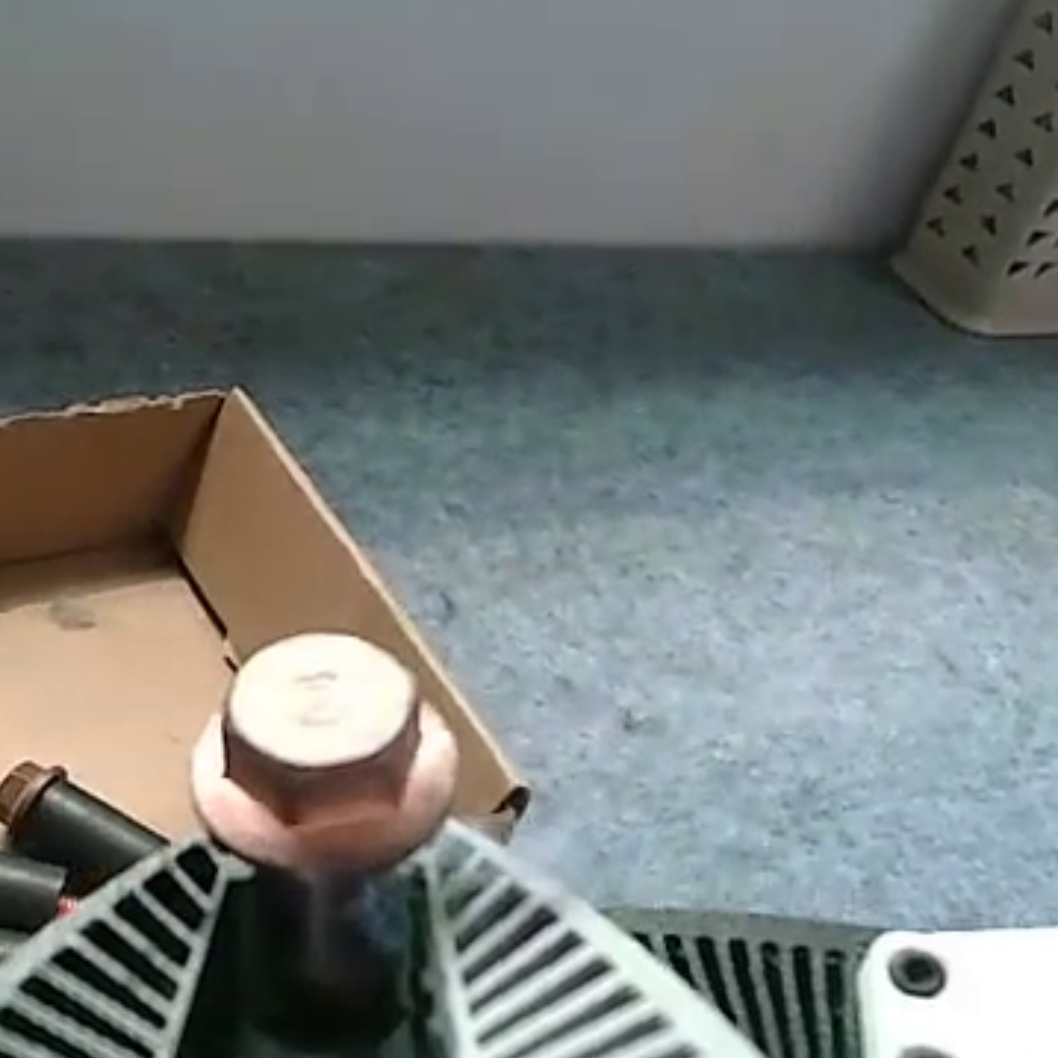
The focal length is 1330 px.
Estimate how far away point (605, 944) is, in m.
0.105
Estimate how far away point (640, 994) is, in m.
0.099
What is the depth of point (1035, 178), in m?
0.569
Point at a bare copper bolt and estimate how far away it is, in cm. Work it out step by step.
Location: (322, 770)
Endpoints: (324, 635), (324, 870)
Size in the image = 870 - 635 = 235 px
Physical size ≈ 2.0 cm
Distance from the camera = focal length * physical size / size in the image = 1330 * 2.0 / 235 = 11.3 cm
